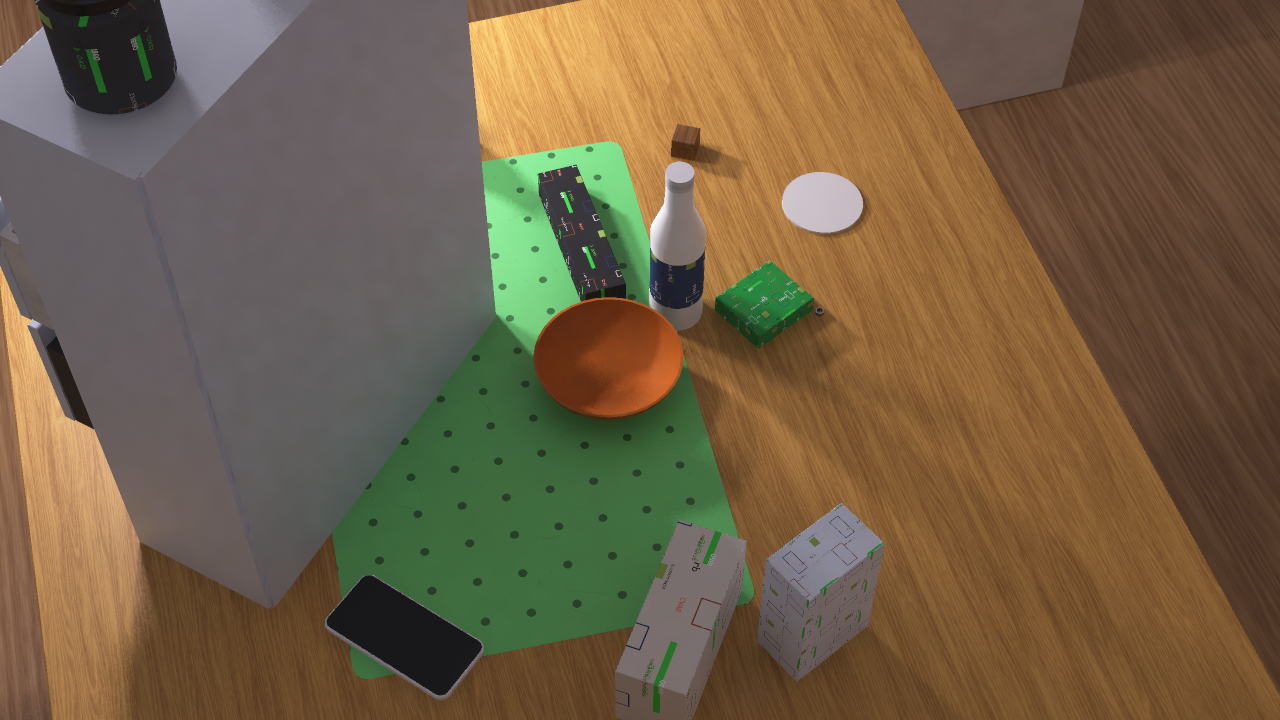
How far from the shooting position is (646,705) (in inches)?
70.36

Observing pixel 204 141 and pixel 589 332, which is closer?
pixel 204 141

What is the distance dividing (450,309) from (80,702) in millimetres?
546

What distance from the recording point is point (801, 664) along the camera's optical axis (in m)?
1.83

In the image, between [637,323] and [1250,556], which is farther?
[1250,556]

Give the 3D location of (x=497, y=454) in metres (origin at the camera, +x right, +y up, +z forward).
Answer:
(-0.153, -0.102, 2.018)

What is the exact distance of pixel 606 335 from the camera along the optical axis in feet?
6.90

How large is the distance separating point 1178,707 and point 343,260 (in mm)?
918

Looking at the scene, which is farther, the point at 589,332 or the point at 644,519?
the point at 589,332

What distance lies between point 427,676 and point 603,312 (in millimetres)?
473

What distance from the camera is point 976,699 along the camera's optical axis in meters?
1.85

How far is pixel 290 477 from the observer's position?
5.961 ft

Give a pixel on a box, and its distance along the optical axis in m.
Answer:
[680,625], 1.784 m

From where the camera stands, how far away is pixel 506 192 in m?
2.24

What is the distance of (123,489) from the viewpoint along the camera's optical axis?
1864 millimetres

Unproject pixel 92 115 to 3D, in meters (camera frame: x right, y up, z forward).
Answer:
(-0.416, 0.186, 1.427)

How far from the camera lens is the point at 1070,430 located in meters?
2.04

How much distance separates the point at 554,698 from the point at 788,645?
0.774 feet
